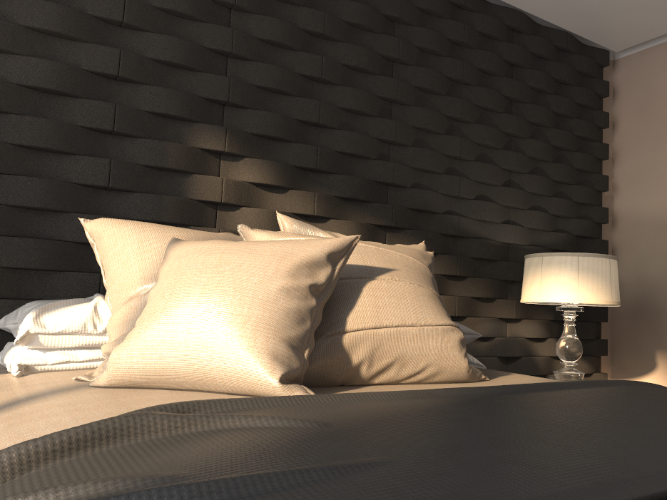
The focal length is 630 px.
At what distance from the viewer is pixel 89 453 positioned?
83 centimetres

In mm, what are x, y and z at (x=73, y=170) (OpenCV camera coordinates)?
(-875, -269, 2247)

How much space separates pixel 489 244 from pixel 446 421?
2268mm

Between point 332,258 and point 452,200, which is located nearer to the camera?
point 332,258

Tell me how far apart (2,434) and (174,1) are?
1802 millimetres

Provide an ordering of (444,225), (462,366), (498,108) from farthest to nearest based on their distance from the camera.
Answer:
(498,108) → (444,225) → (462,366)

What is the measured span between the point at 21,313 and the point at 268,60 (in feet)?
4.46

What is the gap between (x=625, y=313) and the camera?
3672 millimetres

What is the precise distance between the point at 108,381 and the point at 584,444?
3.30 ft

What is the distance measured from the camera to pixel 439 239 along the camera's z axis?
9.90ft

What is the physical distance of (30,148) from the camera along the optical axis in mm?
2199

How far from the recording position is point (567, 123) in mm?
3571

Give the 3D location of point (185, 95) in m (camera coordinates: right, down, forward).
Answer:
(-0.55, -0.58, 2.43)

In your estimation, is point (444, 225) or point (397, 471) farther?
point (444, 225)

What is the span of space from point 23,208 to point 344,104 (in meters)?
1.32

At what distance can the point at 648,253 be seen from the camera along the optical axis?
357 cm

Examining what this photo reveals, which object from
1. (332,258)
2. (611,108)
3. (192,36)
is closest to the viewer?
(332,258)

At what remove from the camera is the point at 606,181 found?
3672mm

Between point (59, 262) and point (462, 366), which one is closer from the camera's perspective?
point (462, 366)

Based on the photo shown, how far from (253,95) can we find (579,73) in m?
2.14

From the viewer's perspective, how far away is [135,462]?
0.78 m

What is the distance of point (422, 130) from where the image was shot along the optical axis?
9.94 feet

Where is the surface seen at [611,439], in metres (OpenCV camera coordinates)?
(0.41, 0.28, 0.90)
